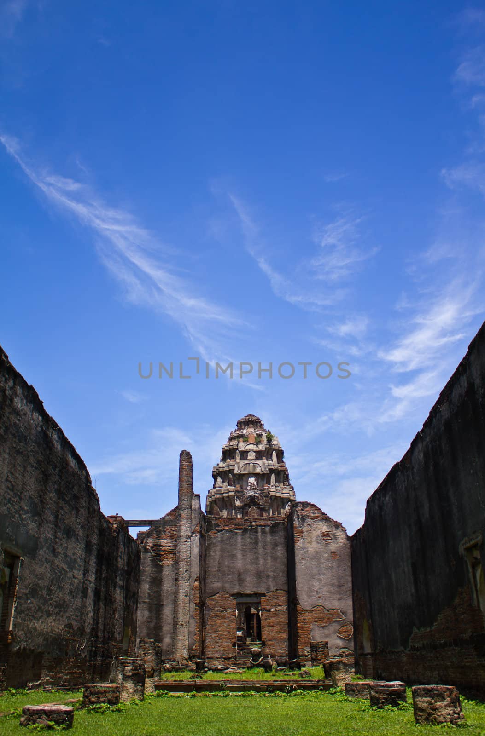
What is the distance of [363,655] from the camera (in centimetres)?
1709

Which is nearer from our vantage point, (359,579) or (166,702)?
(166,702)

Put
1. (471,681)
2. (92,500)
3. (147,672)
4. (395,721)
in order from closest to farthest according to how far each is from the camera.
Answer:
(395,721) → (471,681) → (147,672) → (92,500)

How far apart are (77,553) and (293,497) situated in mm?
27189

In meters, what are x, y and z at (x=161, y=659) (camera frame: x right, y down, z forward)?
(-2.54, 9.20, 18.53)

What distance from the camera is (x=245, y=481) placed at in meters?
43.0

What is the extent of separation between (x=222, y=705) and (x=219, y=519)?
12.6 meters

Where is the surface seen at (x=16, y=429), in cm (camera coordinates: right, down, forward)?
(-421, 114, 1095)

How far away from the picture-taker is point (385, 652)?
47.7 ft

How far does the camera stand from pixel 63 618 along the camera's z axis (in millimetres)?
13281

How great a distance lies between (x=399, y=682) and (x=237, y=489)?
110 feet

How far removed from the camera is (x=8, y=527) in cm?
1049

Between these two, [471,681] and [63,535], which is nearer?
[471,681]

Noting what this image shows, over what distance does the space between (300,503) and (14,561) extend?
12.5 m

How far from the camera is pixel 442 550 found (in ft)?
34.8

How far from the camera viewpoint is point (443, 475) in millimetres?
10602

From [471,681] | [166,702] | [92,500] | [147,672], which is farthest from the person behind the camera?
[92,500]

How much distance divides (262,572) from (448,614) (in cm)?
1222

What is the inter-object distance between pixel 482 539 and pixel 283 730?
4.11 meters

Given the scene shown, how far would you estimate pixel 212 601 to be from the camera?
842 inches

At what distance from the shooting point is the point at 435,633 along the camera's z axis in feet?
35.8

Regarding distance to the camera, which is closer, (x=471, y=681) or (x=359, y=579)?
(x=471, y=681)

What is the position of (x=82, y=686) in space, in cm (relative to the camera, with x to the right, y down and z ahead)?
(-369, 734, 1356)
